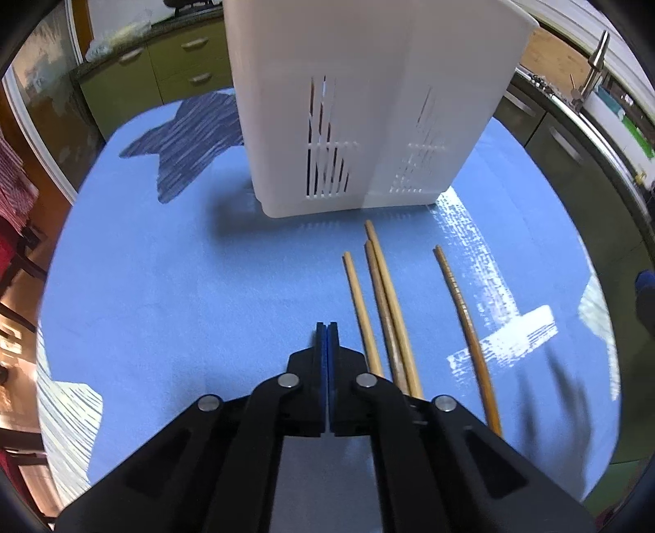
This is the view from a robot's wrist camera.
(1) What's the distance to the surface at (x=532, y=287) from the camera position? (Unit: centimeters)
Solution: 15.3 cm
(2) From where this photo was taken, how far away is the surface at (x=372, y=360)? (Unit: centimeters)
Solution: 12.4 cm
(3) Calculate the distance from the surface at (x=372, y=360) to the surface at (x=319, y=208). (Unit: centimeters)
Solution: 9.7 cm
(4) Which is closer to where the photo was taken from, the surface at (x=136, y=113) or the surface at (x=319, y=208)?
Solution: the surface at (x=319, y=208)
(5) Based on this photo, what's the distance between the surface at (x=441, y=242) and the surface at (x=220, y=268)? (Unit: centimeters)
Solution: 14.7 cm
